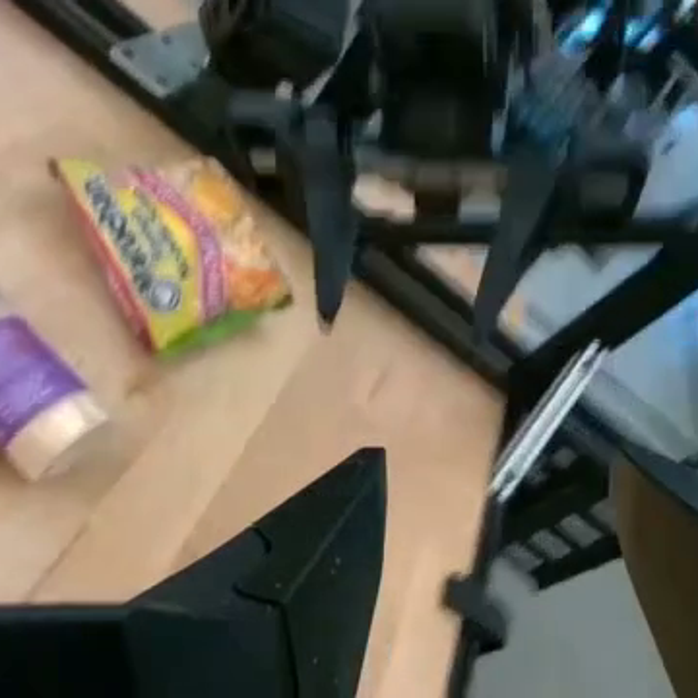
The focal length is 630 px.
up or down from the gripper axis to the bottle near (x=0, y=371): down
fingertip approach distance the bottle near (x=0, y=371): 0.16 m
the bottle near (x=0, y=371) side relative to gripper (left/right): left
